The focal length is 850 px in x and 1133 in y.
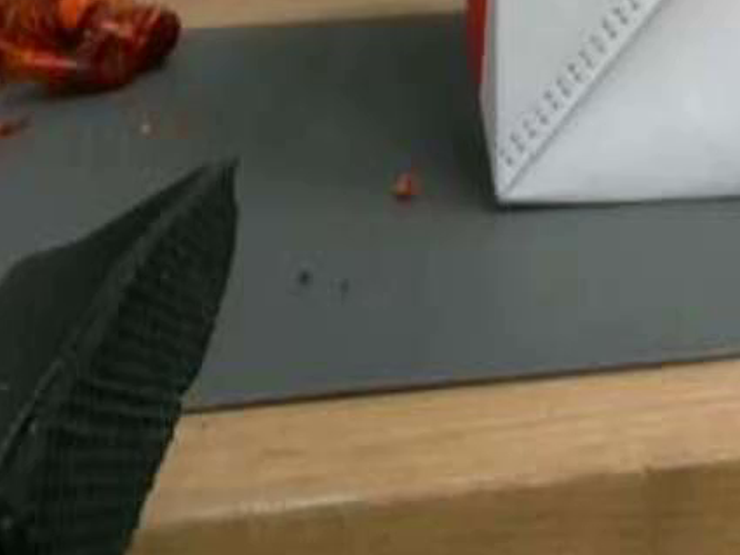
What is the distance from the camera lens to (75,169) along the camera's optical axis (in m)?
0.360

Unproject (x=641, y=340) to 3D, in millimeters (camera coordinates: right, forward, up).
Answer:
(67, 204, -12)

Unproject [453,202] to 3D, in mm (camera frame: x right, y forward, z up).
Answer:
(29, 284, 19)

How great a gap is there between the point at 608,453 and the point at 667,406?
0.020 meters

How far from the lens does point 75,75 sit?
0.456m

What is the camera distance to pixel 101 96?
1.498 ft

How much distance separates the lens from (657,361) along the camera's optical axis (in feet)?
0.644

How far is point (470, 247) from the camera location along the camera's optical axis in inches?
10.05

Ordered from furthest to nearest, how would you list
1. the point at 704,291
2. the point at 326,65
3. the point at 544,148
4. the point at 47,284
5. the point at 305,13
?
the point at 305,13, the point at 326,65, the point at 544,148, the point at 704,291, the point at 47,284

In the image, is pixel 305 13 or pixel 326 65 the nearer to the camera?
pixel 326 65

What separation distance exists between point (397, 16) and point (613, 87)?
0.337 meters

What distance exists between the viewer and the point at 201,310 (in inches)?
4.54

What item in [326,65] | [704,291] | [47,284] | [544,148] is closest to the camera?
[47,284]

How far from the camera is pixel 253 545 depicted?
0.581 feet

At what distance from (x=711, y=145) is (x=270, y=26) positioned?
373 millimetres

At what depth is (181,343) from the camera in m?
0.109

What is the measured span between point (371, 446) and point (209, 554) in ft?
0.117

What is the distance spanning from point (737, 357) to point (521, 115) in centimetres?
9.6

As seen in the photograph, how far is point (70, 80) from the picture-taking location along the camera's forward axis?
456mm

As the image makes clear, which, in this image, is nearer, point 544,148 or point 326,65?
point 544,148

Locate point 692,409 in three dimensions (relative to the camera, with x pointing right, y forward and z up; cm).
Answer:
(7.1, 18.1, -2.2)

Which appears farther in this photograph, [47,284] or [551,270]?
[551,270]

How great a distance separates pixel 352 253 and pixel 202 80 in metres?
0.233
